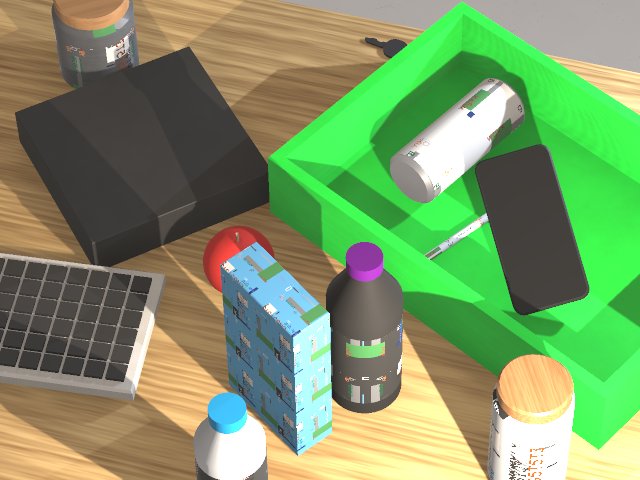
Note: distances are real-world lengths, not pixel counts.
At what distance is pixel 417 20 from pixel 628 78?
4.122 ft

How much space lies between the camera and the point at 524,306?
202.4 centimetres

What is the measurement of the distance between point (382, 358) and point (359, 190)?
0.822 ft

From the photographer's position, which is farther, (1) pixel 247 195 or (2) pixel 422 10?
(2) pixel 422 10

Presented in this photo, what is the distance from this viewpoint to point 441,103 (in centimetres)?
218.7

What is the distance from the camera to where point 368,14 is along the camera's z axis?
3.45 m

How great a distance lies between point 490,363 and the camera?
1.99 metres

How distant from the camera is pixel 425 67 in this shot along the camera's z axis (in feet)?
7.09

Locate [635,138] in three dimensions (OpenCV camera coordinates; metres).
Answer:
(0.282, -0.091, 2.084)

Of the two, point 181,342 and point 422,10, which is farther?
point 422,10

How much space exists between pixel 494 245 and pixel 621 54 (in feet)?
4.50

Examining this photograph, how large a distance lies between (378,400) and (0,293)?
34.8cm

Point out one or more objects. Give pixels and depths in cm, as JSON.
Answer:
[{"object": "jar", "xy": [531, 420], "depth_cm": 182.1}, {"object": "bottle", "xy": [230, 442], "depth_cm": 180.9}]

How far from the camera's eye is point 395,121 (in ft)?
7.13

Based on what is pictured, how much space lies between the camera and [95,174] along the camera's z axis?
208.7 centimetres

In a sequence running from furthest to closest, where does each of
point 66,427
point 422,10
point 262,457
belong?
point 422,10 > point 66,427 > point 262,457

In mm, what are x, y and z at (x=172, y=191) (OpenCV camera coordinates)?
(-131, -43, 2073)

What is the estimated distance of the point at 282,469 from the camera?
193.8 centimetres
